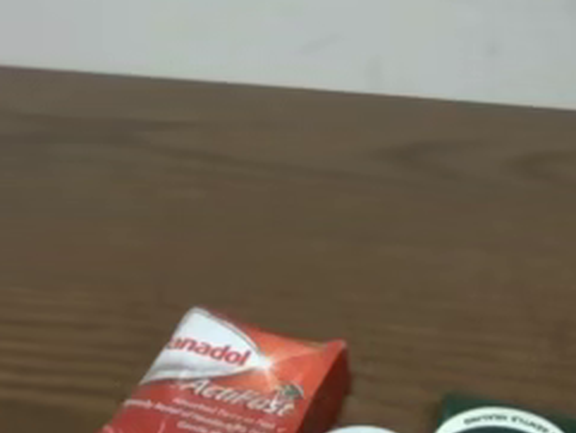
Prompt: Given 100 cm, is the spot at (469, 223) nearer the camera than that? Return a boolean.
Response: true

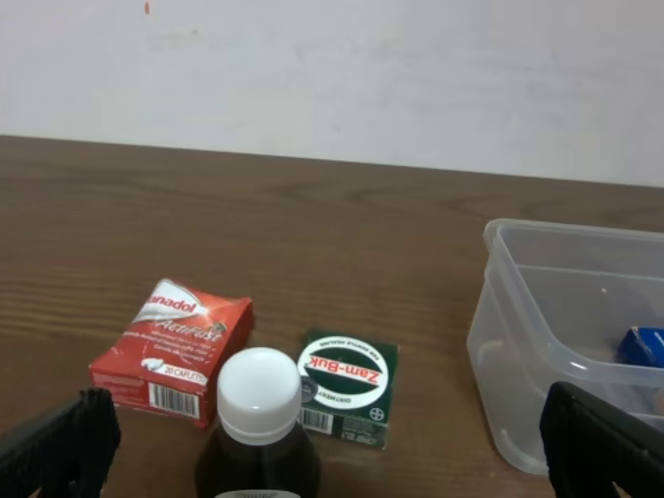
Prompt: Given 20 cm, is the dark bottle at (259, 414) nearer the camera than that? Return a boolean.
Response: true

